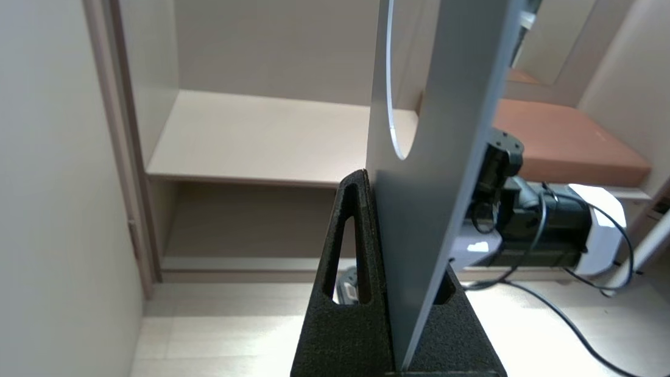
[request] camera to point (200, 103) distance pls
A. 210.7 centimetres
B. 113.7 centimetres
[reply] B.
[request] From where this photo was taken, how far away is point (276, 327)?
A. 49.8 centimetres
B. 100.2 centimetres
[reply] B.
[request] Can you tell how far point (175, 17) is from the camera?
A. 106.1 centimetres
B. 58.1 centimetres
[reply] A.
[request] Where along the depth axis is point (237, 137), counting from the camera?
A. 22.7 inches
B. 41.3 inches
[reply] B.
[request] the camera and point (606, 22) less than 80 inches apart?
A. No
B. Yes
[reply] B.
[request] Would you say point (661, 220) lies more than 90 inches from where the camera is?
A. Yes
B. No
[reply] B.
